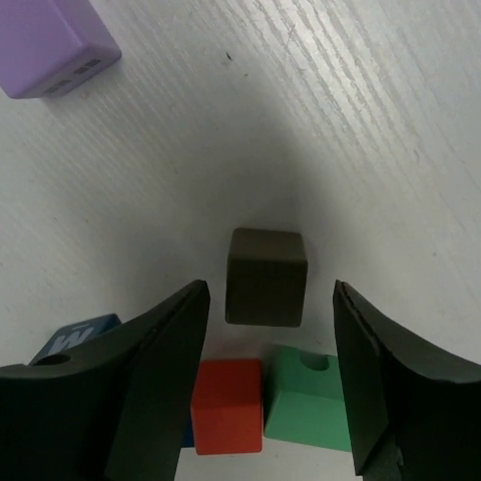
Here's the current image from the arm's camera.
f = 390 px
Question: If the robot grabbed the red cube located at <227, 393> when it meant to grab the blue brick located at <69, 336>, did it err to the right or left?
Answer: right

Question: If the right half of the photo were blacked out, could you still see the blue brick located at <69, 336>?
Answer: yes

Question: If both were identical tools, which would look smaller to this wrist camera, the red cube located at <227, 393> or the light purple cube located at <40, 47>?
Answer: the red cube

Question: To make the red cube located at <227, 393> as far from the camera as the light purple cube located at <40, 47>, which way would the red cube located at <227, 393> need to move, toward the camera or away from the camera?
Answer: toward the camera

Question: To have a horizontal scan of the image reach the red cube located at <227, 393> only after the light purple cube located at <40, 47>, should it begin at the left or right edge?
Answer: left

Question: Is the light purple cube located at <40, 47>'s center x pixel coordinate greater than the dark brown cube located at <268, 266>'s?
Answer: no

